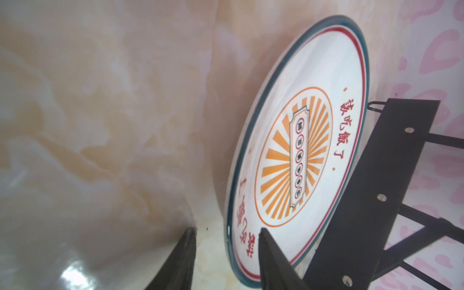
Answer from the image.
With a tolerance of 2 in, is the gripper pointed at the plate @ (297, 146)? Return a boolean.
False
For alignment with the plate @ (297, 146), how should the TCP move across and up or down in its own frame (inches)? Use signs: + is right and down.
(2.4, -0.9)
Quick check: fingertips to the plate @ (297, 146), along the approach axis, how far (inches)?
2.5
